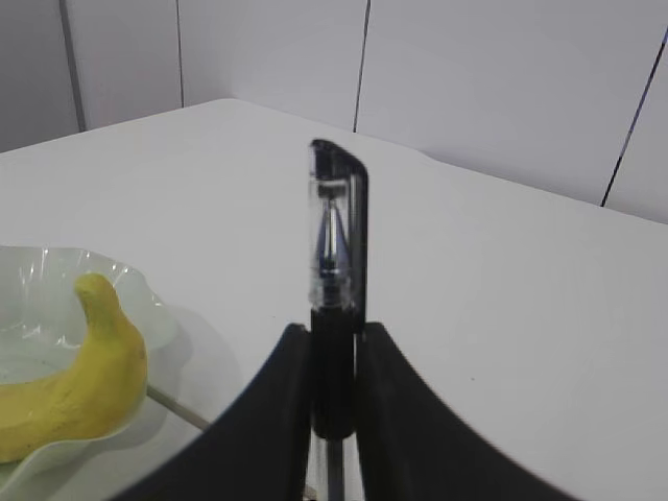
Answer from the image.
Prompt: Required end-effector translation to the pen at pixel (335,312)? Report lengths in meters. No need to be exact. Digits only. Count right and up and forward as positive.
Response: 0.00, 0.01, -0.01

